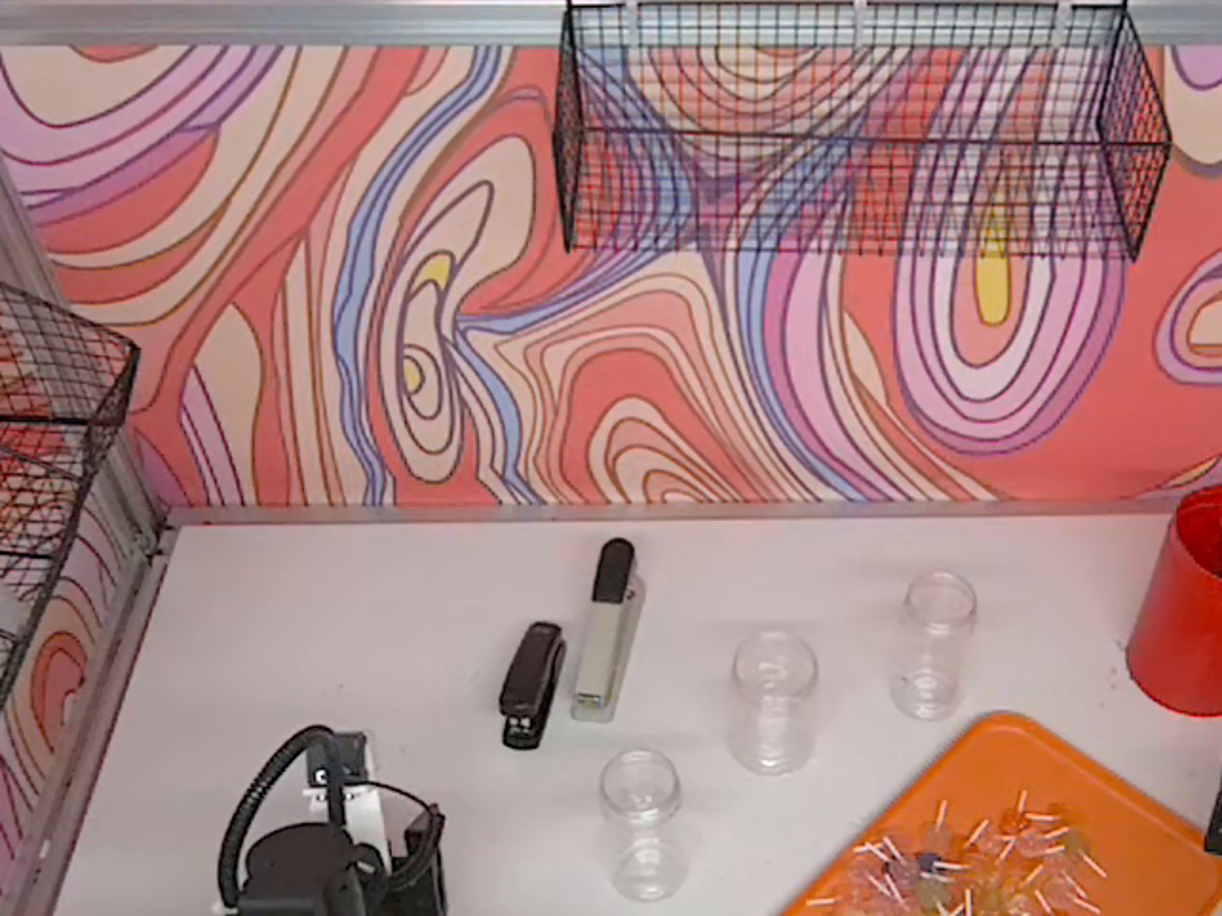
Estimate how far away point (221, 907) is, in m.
0.713
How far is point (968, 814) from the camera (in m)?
1.021
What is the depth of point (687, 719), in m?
1.083
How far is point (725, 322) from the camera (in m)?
1.129
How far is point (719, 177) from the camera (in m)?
1.027
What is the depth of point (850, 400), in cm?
118.5
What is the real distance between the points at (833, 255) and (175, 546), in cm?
62.5
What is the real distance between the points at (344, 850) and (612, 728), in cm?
35.7
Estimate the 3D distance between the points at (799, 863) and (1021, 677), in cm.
24.5
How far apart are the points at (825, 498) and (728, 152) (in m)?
0.336
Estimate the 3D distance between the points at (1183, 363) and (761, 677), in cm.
46.2
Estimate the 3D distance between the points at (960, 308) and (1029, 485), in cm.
19.7
